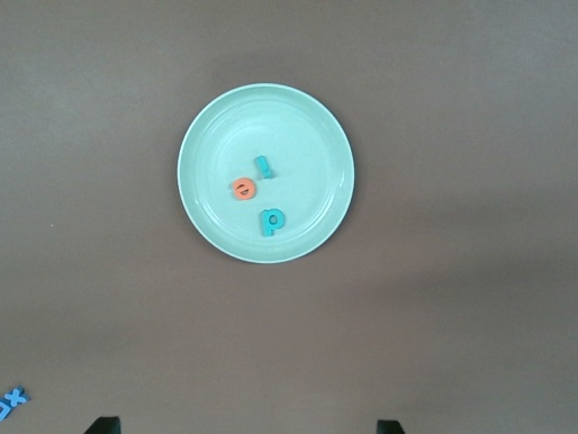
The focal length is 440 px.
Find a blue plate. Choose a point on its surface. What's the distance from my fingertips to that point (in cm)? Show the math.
Where the fingertips would meet: pixel (253, 430), depth ≈ 16.4 cm
Blue plate: pixel (274, 123), depth ≈ 49.1 cm
Ahead = object depth − fingertip depth = 49.1 − 16.4 = 32.7 cm
Right of the fingertips ≈ 0.3 cm
Down from the fingertips ≈ -22.8 cm
Distance = √(ahead² + right² + down²) = √(32.7² + 0.3² + (-22.8)²) = 39.9 cm
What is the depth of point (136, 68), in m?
0.479
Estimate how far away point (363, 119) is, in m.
0.492
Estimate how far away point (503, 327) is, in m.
0.566
